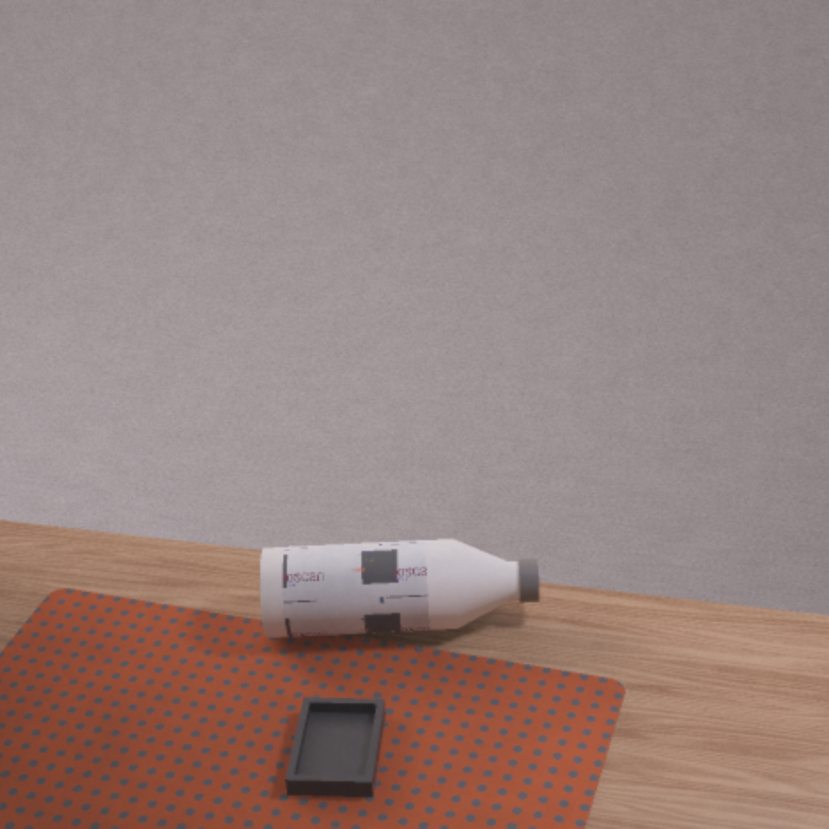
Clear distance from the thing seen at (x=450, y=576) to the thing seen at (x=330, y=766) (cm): 5.9 cm
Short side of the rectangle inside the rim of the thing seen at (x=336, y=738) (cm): 4.3 cm
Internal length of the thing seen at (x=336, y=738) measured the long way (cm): 6.4 cm
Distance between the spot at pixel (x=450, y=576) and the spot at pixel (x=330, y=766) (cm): 15.3 cm
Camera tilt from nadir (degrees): 59°
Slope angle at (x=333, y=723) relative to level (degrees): 0°
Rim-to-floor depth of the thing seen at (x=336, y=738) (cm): 0.8 cm
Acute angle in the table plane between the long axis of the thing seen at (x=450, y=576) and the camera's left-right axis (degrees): 1°
